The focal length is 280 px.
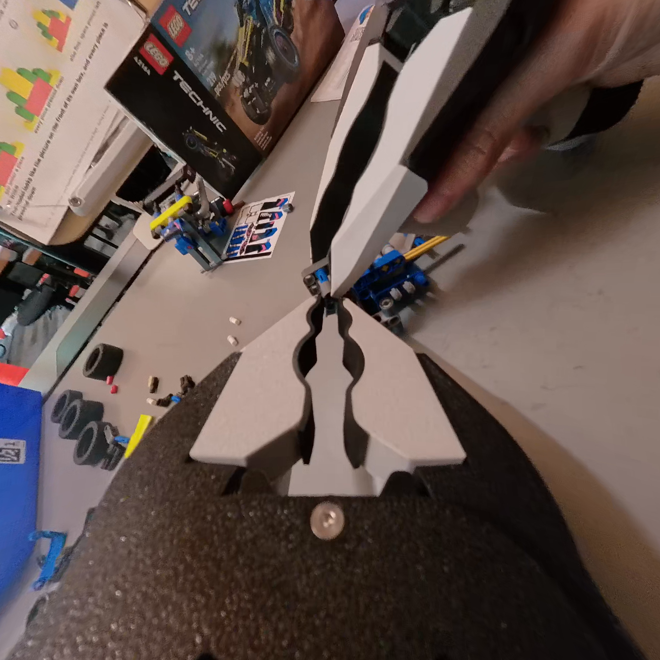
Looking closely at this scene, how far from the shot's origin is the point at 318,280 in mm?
160

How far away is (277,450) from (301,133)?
36.4 centimetres

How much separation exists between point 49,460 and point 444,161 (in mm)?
514

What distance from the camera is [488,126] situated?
94 millimetres

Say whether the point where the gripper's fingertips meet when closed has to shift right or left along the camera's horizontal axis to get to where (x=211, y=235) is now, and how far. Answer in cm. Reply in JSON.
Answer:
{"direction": "left", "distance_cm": 13.1}

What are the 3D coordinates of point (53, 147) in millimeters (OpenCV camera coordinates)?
(-311, -205, 312)

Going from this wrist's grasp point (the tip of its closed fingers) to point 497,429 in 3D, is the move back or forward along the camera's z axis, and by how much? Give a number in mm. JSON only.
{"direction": "back", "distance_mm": 82}

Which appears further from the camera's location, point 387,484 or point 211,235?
point 211,235

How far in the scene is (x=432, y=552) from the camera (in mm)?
46

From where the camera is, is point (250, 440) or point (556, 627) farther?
point (250, 440)

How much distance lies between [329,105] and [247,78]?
0.297 ft

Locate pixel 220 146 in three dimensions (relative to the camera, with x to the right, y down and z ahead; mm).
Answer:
(-122, -205, 310)

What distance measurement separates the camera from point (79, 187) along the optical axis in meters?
0.32

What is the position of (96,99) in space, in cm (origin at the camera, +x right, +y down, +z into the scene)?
(-26.3, -25.9, 31.1)

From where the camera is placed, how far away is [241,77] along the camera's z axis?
0.29 meters

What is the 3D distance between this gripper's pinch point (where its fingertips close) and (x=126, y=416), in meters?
0.28

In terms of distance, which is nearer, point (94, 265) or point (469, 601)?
point (469, 601)

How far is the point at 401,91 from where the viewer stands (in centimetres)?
9.8

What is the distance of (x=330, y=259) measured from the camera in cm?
13.1

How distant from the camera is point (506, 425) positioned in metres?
0.12

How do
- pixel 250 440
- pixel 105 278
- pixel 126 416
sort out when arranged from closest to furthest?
1. pixel 250 440
2. pixel 126 416
3. pixel 105 278

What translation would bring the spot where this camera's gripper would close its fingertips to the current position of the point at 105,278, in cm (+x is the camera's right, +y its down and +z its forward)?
(-40.9, -7.9, 35.2)

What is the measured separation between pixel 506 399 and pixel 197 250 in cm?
30.4

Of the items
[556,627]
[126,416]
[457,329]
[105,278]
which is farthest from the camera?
[105,278]

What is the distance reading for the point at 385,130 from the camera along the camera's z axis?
103 mm

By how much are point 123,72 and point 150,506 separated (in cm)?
34.9

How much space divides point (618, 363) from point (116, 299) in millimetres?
569
